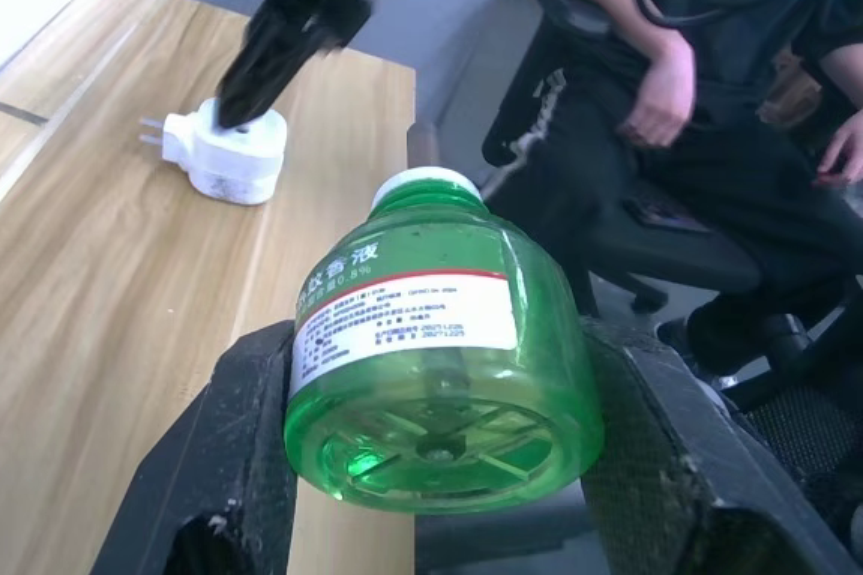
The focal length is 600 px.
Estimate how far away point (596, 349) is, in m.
0.079
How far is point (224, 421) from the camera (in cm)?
6.7
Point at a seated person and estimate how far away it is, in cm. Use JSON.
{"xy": [682, 65], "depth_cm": 86.8}
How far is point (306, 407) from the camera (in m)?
0.071
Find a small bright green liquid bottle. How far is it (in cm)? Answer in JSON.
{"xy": [436, 344], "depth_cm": 6.7}
